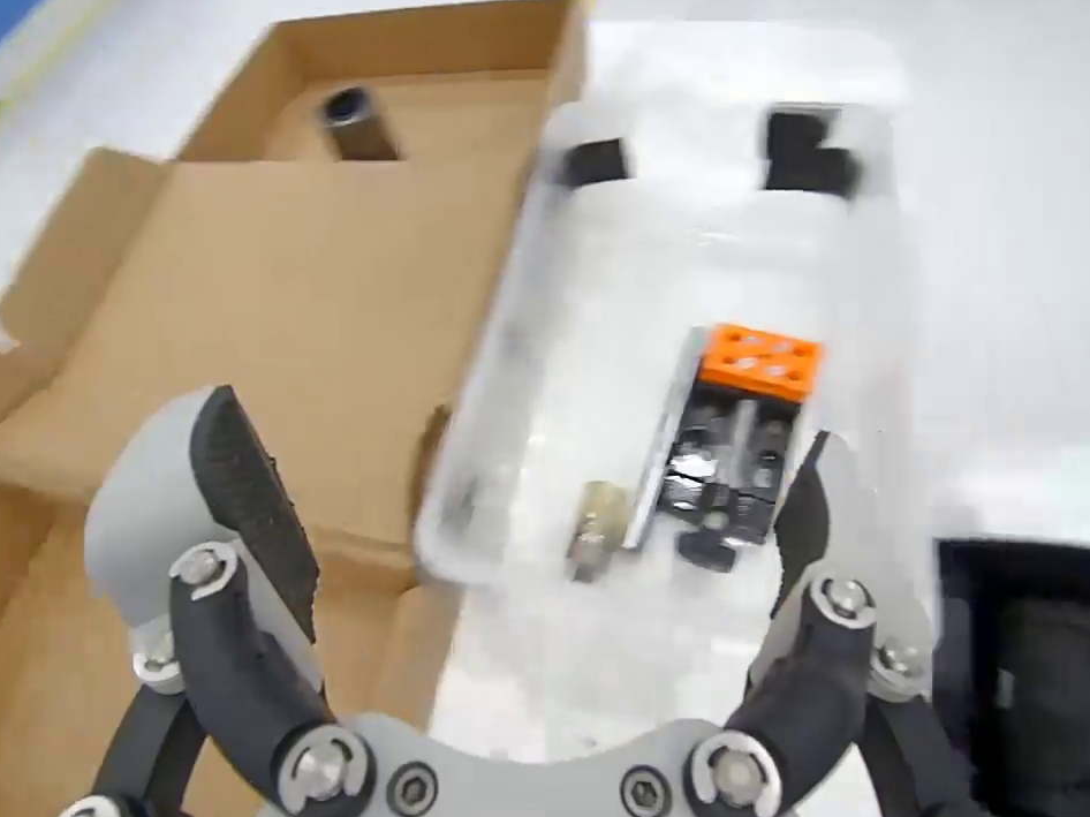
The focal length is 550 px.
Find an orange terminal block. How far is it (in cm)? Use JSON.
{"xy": [747, 358], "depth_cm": 29.9}
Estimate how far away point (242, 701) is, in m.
0.067
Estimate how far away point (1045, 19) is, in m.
1.419
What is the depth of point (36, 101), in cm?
214.6
